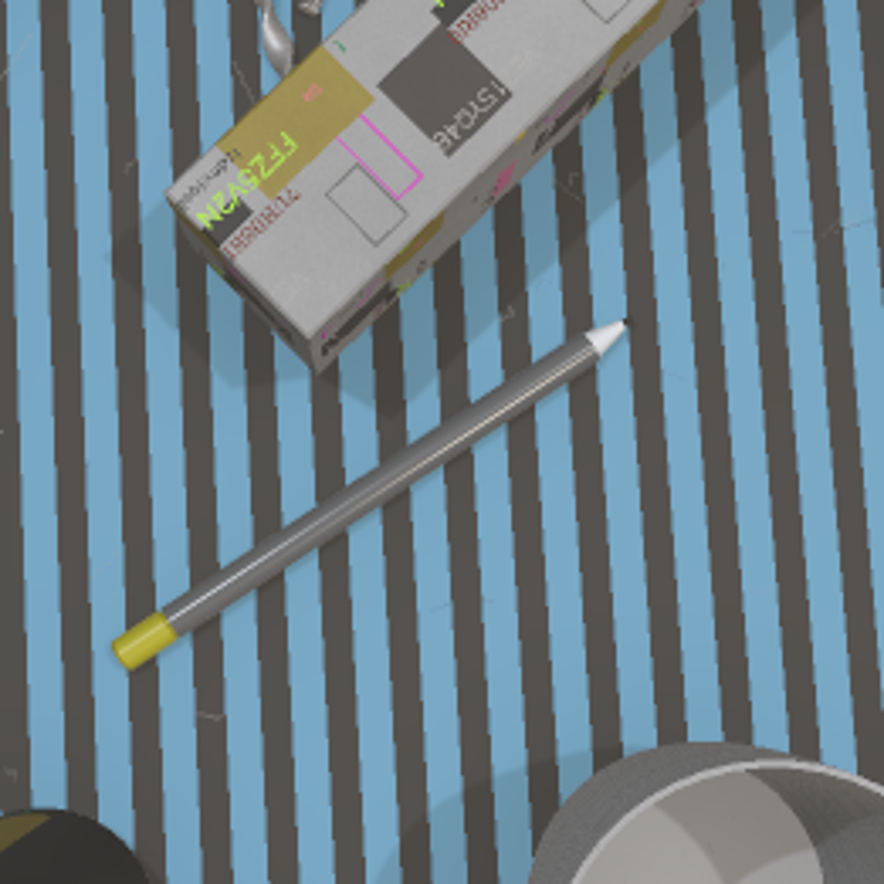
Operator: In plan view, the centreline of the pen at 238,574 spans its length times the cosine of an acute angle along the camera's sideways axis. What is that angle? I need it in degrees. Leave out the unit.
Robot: 34
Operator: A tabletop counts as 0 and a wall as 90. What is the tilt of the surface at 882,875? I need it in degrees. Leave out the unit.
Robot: 86
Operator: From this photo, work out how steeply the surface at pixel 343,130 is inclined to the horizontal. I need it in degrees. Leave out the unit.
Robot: 0
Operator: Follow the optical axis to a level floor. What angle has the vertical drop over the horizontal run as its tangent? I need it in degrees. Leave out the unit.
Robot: 85
